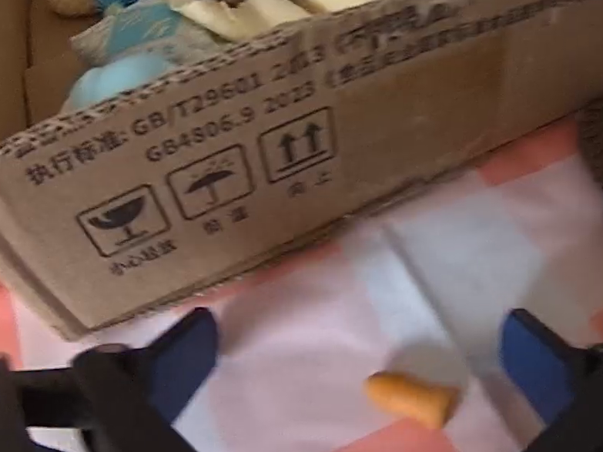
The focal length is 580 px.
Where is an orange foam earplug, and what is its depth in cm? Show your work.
Pixel: (410, 401)
Edge pixels: (363, 385), (455, 411)
Size in pixels = √((455 - 363)² + (411 - 385)²) = 96 px
Real size ≈ 2.6 cm
Depth = focal length × real size / size in pixels = 580 × 2.6 / 96 = 15.7 cm
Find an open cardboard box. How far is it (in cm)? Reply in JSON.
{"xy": [337, 143], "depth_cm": 15.6}
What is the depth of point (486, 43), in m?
0.16
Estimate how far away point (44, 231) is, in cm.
12.2
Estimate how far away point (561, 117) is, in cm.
21.7
